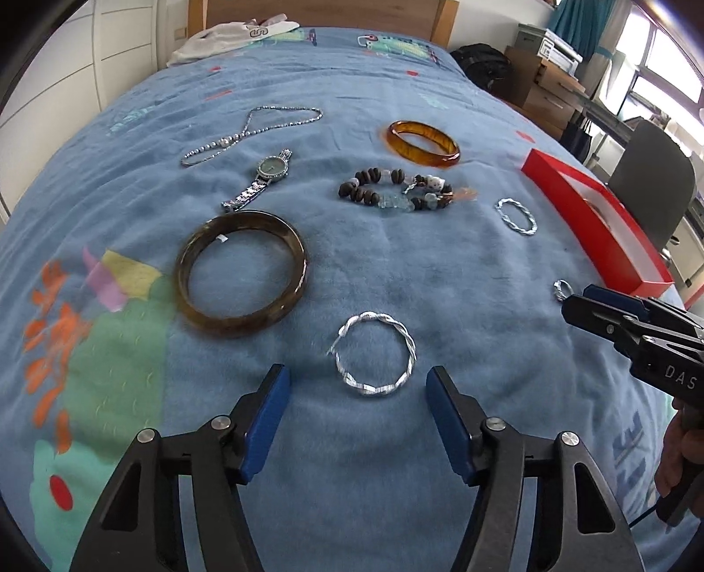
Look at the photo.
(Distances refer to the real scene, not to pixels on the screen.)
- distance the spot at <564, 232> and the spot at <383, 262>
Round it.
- roughly 0.19 m
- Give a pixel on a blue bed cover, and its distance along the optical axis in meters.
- <440, 272>, 0.15 m
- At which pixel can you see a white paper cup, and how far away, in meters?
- can't see any white paper cup
